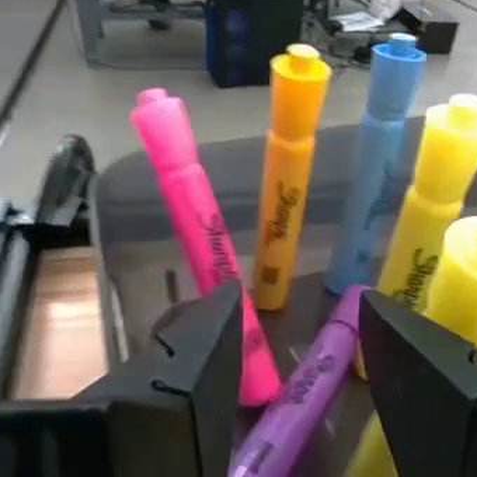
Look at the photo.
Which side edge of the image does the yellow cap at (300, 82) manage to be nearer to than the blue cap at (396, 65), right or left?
left
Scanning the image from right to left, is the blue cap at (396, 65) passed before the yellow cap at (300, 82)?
yes
